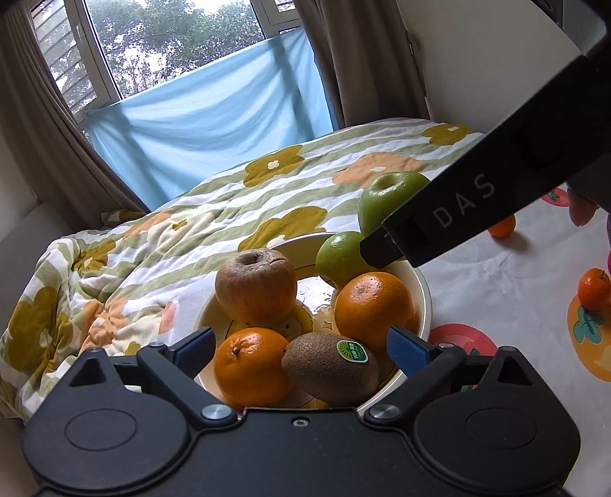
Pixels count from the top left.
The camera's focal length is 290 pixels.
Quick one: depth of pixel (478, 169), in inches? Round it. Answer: 2in
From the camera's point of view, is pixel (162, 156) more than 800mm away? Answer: Yes
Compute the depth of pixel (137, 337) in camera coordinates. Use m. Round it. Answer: 0.61m
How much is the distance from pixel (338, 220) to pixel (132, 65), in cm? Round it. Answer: 145cm
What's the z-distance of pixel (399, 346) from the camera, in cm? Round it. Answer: 12cm
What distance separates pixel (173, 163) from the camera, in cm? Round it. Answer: 141cm
